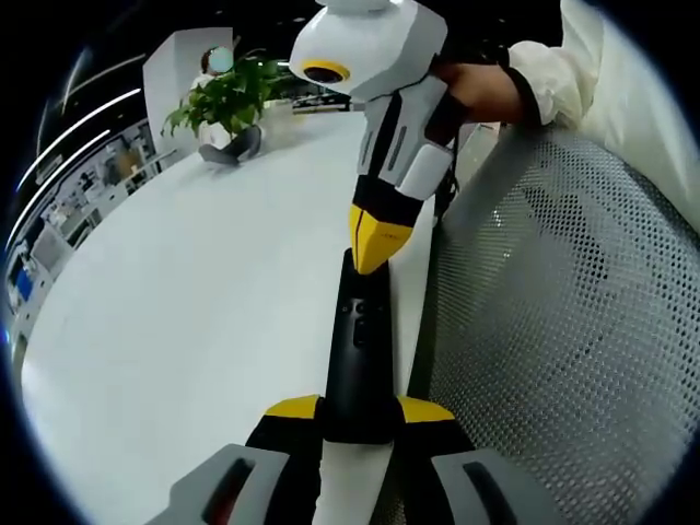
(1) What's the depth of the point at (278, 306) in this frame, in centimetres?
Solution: 17
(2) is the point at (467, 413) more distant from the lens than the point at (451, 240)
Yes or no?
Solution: No
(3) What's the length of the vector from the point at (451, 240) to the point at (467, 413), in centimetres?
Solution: 15
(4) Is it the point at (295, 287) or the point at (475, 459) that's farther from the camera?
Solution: point at (295, 287)
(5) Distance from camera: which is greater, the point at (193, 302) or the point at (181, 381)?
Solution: point at (193, 302)
